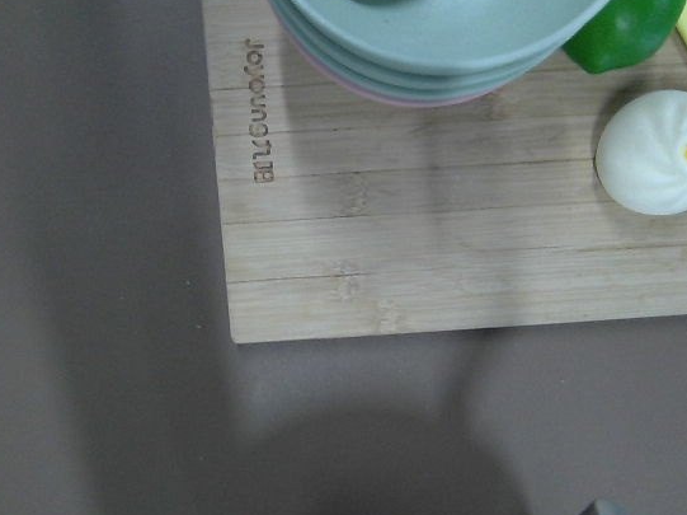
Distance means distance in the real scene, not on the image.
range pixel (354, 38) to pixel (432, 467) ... 25.0 cm
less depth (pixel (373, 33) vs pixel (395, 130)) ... pixel (373, 33)
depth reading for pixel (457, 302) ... 31.2 cm
